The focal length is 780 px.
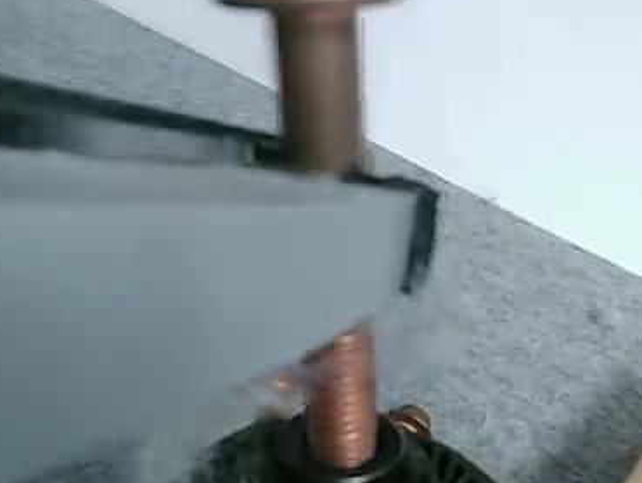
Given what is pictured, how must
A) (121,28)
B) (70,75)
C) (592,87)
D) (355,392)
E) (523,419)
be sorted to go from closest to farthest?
(355,392) → (523,419) → (592,87) → (70,75) → (121,28)

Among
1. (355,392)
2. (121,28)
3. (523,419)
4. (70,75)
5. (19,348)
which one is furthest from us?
(121,28)

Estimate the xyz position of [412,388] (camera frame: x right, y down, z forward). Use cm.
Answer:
(4.0, 6.4, 33.3)

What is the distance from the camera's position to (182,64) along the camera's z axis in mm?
612

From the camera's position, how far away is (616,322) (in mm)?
426

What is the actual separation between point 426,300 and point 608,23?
0.652 ft

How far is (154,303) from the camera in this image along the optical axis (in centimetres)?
5.3

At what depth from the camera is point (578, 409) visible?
0.348 meters

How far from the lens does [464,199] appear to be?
0.522 metres

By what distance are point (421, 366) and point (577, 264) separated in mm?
179

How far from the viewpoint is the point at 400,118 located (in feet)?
1.810

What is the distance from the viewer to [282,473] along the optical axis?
0.108 metres

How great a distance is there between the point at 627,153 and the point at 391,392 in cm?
24.1

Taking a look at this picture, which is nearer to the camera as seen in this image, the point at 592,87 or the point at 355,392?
the point at 355,392

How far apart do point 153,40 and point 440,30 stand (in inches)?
9.65

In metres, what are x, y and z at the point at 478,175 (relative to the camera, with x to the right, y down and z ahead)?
(0.107, -0.045, 0.530)

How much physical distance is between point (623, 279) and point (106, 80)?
14.45 inches

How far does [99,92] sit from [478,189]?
0.260 metres

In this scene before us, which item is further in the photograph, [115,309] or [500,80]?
[500,80]

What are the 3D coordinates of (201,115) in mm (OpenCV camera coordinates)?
(-81, -86, 551)

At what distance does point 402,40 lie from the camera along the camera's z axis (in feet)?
1.744

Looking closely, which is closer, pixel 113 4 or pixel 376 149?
pixel 376 149

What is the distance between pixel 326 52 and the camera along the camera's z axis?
84 millimetres
